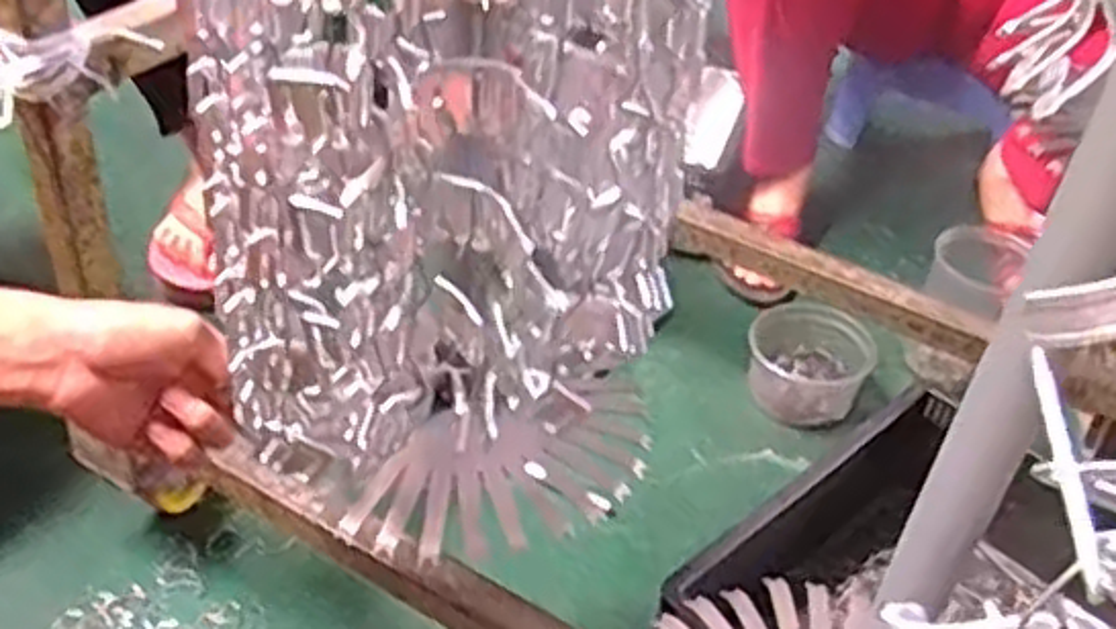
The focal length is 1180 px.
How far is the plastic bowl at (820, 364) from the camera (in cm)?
113.3
